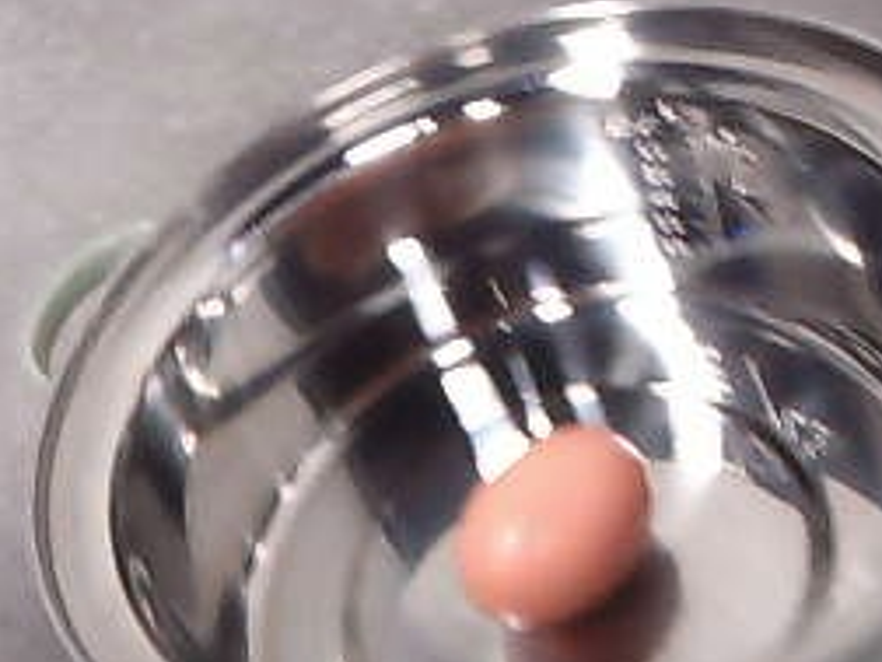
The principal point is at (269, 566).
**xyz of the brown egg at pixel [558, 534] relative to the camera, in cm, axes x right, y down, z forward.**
(7.1, -0.8, 38.8)

